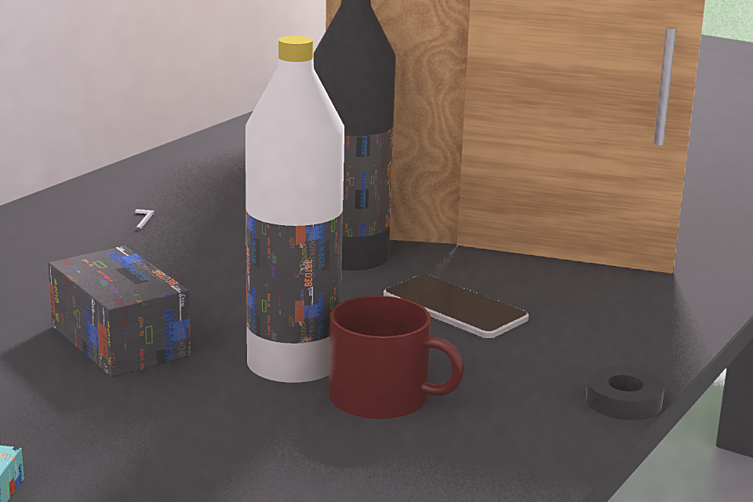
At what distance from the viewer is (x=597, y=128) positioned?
1510 mm

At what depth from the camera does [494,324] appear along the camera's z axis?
54.91 inches

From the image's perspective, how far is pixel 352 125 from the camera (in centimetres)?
147.1

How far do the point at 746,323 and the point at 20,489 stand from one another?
0.752 meters

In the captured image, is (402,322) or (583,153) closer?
(402,322)

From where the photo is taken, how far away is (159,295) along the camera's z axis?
4.227 ft

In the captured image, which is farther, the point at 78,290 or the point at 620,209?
the point at 620,209

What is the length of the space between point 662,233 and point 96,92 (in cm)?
74.7

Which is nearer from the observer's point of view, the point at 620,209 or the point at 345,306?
the point at 345,306

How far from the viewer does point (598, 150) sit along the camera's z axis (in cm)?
151.8

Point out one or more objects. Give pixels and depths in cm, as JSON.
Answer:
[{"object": "phone", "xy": [460, 306], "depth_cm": 143.3}, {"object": "box", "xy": [120, 310], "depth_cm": 126.4}]

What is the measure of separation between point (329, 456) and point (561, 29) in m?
0.569

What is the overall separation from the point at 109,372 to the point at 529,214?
52.8 centimetres

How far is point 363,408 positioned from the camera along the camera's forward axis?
122.3cm

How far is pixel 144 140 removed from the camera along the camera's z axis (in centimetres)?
189.5

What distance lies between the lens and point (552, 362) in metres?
1.337

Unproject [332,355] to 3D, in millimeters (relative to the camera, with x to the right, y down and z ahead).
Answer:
(-39, 93, 1232)

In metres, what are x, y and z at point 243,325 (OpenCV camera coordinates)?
(-0.133, 0.075, 1.394)
